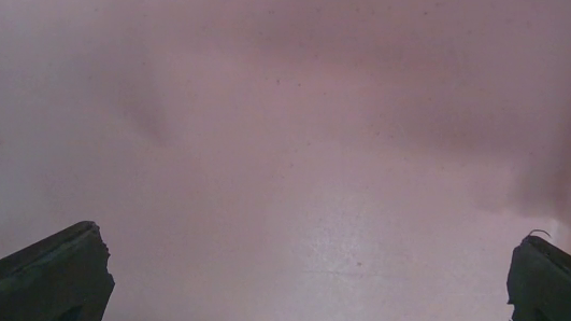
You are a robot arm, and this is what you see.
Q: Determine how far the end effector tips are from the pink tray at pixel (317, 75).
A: About 0.043 metres.
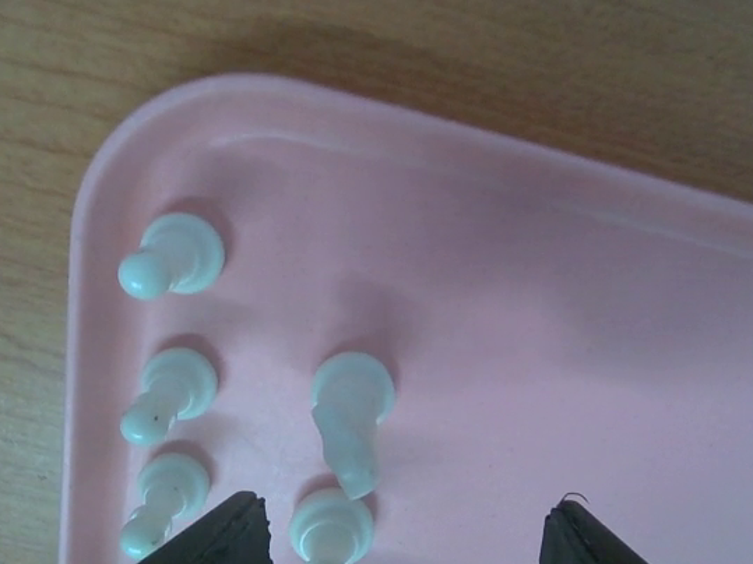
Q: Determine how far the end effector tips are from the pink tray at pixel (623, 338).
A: About 0.060 metres.
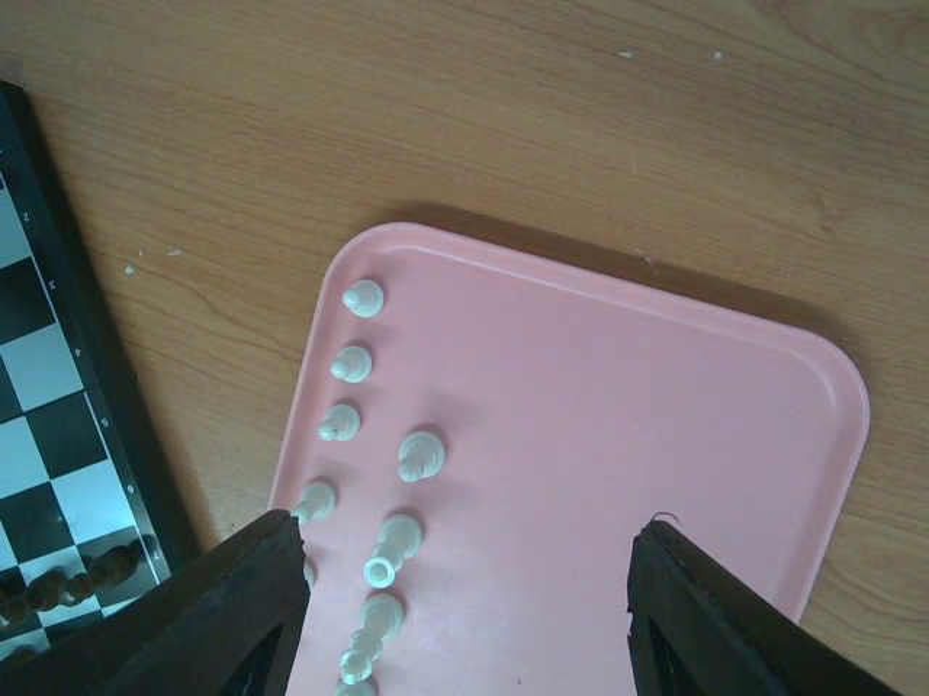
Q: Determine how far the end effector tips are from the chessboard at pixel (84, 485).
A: About 0.235 metres.
